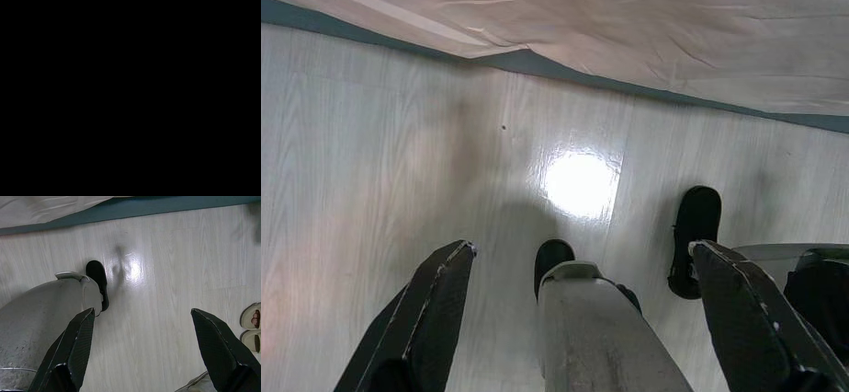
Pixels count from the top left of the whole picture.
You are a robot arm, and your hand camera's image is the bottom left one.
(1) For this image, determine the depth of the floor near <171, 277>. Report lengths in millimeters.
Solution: Estimated at 648 millimeters.
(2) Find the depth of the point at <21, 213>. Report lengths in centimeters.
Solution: Close to 31.3 centimeters.
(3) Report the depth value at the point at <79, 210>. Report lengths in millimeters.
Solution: Estimated at 329 millimeters.
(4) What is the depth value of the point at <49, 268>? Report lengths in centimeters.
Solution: Roughly 59.6 centimeters.
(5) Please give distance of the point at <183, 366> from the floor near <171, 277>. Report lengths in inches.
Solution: Straight line: 15.8 inches.
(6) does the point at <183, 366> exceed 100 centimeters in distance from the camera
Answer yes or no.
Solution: no
